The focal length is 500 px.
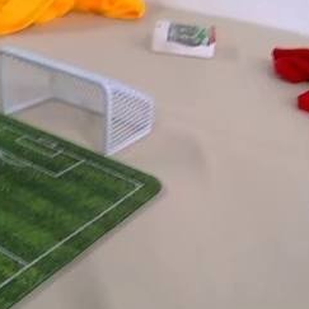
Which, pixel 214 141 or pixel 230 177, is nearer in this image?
pixel 230 177

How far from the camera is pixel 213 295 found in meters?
0.255

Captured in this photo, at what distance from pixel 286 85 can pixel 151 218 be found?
315 millimetres

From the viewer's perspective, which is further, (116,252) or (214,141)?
(214,141)

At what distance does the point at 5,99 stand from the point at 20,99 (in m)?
0.024

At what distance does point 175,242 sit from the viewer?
0.291 meters

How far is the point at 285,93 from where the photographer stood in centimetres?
54.2

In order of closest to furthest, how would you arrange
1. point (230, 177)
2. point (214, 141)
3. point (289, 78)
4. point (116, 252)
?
point (116, 252) < point (230, 177) < point (214, 141) < point (289, 78)

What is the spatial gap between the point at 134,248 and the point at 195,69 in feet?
1.123

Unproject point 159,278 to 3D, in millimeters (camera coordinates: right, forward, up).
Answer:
(2, 262, -65)

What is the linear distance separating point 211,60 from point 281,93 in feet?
0.371

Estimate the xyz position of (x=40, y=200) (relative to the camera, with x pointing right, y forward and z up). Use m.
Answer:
(-0.072, 0.309, -0.029)

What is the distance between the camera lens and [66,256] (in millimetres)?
265

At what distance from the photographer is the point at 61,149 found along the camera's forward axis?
37.0 centimetres

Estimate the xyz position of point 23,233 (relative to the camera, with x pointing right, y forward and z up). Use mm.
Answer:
(-75, 278, -45)

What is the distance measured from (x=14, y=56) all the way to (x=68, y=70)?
5.5cm

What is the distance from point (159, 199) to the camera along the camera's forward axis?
0.330m

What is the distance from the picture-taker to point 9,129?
392 mm

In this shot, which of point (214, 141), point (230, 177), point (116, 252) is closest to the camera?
point (116, 252)

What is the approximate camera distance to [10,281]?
0.797 ft

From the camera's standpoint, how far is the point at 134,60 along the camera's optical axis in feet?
1.941

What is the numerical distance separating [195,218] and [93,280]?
0.286ft
